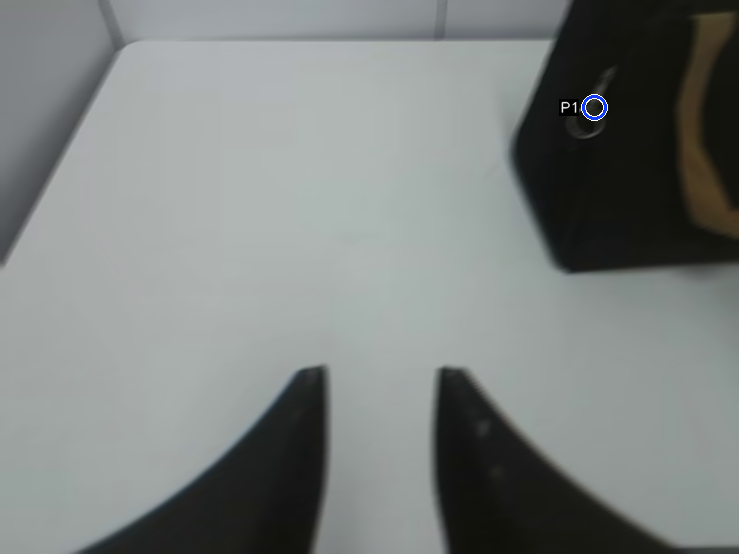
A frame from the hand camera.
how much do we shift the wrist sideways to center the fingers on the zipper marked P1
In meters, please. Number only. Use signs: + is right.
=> 0.146
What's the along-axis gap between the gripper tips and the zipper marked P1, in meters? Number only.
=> 0.296
